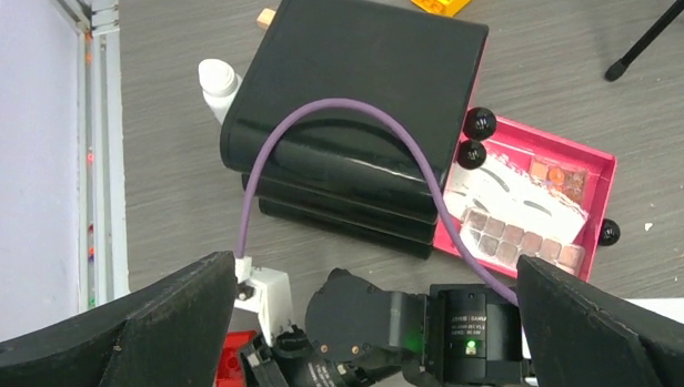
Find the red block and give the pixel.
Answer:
(229, 363)

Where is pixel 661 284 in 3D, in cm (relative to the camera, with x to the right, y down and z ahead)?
(34.5, 9.8, 48.5)

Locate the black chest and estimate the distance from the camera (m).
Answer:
(373, 52), 0.418 m

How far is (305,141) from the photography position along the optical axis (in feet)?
1.285

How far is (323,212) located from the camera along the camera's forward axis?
46.7 cm

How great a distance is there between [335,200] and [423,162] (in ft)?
0.333

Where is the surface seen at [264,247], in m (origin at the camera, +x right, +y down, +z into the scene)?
(-0.087, 0.062, 0.556)

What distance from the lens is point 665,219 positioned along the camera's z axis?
511mm

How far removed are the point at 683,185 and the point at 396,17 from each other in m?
0.389

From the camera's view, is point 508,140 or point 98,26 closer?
point 508,140

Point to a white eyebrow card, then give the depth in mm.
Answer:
[517, 196], 517 mm

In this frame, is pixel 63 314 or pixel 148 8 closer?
pixel 63 314

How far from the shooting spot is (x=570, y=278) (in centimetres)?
11.0

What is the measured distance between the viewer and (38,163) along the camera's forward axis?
0.591 metres

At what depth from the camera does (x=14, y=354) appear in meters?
0.073

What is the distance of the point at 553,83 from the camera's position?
595 millimetres

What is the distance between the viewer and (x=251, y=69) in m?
0.425

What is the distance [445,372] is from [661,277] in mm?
319

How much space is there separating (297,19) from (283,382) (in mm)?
312

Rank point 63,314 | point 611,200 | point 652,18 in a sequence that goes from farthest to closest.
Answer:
point 652,18, point 63,314, point 611,200
